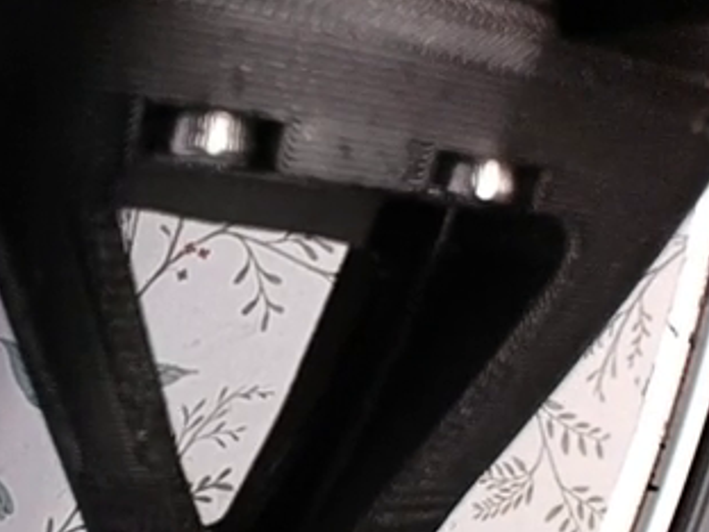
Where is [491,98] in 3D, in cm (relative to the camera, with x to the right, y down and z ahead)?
(1.0, -1.2, 5.6)

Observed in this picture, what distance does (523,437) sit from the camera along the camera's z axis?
0.871ft

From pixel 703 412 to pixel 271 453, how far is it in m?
0.250

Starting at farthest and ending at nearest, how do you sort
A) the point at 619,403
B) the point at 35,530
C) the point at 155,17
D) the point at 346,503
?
the point at 619,403 → the point at 35,530 → the point at 346,503 → the point at 155,17

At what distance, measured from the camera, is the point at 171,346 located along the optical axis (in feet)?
0.849

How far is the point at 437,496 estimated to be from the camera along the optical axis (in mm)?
74

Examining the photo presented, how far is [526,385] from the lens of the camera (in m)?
0.071

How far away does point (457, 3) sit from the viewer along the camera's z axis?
0.053 metres

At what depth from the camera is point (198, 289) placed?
26.2 cm

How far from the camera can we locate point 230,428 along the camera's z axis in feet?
0.844

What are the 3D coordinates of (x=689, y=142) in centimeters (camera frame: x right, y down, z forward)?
(3.0, -1.1, 6.4)

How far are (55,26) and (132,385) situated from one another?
0.094 feet

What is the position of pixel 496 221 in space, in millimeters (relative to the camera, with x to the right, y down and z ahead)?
(14, -4, 74)

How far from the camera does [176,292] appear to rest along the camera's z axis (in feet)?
0.858

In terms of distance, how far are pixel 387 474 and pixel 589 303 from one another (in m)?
0.025

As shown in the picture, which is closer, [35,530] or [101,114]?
[101,114]

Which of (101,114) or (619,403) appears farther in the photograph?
(619,403)

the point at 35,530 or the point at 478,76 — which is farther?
the point at 35,530

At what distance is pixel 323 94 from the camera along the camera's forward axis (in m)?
0.052

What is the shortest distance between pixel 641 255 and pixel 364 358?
0.031 m

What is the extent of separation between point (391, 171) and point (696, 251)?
26.5 cm

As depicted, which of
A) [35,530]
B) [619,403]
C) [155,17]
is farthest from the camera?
[619,403]
